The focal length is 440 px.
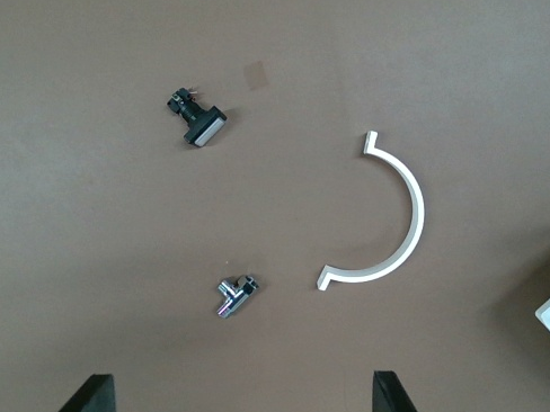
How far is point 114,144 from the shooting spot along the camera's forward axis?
1.724 feet

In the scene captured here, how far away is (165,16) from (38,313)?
40.0cm

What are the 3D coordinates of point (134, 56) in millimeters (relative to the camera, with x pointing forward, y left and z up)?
(514, 164, 175)

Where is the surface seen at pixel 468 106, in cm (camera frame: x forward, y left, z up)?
(51.0, -22.5, 11.6)

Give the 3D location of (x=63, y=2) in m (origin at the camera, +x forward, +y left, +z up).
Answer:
(0.509, 0.246, 0.236)

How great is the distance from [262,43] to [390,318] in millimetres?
365

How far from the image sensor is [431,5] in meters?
0.499

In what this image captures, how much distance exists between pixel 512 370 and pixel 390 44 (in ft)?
1.409

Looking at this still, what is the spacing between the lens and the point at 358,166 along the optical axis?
0.520 m

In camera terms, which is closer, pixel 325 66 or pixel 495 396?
pixel 325 66

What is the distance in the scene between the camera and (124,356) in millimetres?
554

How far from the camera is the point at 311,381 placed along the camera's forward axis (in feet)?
1.808

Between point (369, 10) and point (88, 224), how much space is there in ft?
1.375

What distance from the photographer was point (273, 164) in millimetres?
523

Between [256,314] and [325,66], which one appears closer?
[325,66]

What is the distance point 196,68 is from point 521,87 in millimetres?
377

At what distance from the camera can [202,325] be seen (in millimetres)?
547

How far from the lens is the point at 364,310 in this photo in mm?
539

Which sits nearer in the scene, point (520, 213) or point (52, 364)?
point (520, 213)

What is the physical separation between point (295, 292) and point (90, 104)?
33.6cm

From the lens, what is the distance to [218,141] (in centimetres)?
52.2
